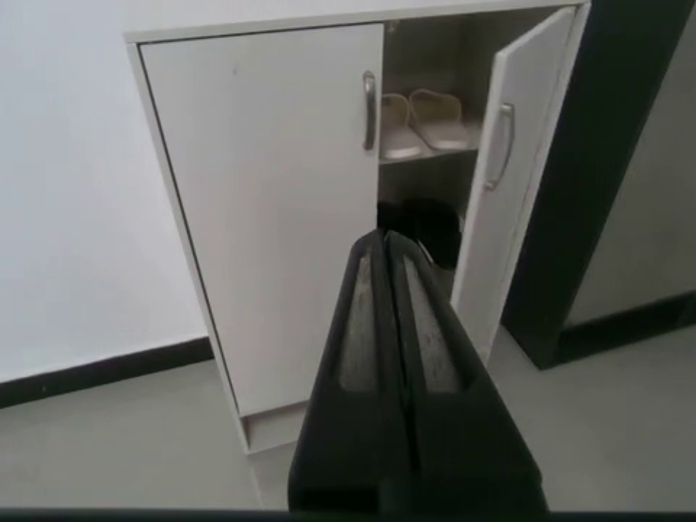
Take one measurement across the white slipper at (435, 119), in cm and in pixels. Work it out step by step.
True span ~ 7.6 cm
Endpoints: (410, 121), (461, 118)
Span in the image = sqrt((461 - 410)**2 + (121 - 118)**2) = 51 px
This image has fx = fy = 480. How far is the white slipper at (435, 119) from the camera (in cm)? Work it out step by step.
Depth = focal length * true span / span in the image = 480 * 7.6 / 51 = 71.5 cm
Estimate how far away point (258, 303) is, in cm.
61.3
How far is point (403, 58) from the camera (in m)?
0.748
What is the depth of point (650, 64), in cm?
61.3
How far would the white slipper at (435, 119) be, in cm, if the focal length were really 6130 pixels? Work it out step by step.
Depth = focal length * true span / span in the image = 6130 * 7.6 / 51 = 913.5 cm
